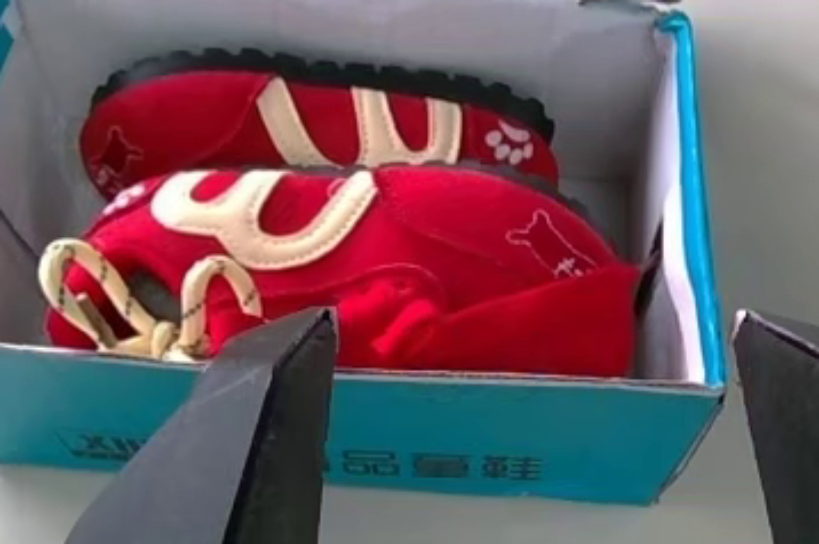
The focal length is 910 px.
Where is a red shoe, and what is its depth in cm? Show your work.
Position in the image: (216, 110)
Opposite edges: (82, 126), (542, 112)
Size in pixels = √((542 − 82)² + (126 − 112)²) = 460 px
Real size ≈ 14.1 cm
Depth = focal length × real size ÷ size in pixels = 910 × 14.1 ÷ 460 = 27.9 cm
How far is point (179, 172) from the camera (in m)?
0.275
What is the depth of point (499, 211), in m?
0.243
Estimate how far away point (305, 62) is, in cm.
28.0
